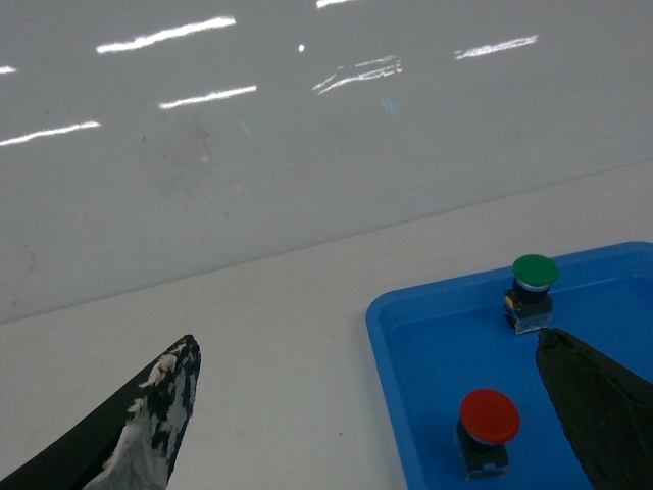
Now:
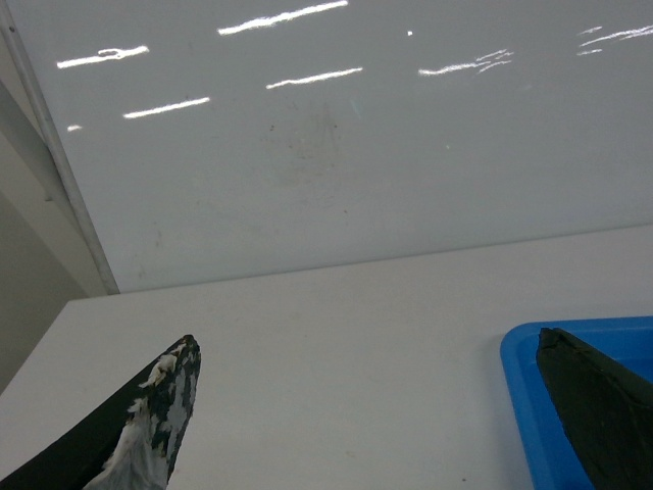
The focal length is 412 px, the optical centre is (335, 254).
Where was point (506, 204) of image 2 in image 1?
[372, 196]
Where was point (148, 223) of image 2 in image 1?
[14, 245]
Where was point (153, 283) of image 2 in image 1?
[28, 309]
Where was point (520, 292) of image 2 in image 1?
[387, 271]
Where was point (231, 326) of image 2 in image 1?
[116, 339]
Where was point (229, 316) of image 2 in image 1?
[114, 330]
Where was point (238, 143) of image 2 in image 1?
[107, 156]
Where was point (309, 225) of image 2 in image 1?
[191, 231]
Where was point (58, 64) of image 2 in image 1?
out of view
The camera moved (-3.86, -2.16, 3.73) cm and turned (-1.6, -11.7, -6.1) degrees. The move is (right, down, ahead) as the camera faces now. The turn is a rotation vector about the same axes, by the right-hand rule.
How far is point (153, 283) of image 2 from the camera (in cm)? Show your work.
In image 1: (28, 309)
Lens distortion: small
With the camera's turn undone = (28, 309) rotated by (1.6, 11.7, 6.1) degrees = (140, 267)
Disparity in y = 267 - 283 = -16 px
Pixels from centre = 267 - 254 = 13 px
Depth = (focal length * move down - pixels from centre * move ahead) / disparity = (412 * (-2.16) - 13 * 3.73) / (-16) = (-889.92 - 48.49) / (-16) = -938.41 / (-16) = 58.7 cm
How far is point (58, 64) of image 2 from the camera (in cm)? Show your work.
In image 1: out of view, so can't triangulate
Depth by eye ≈ 48.7 cm
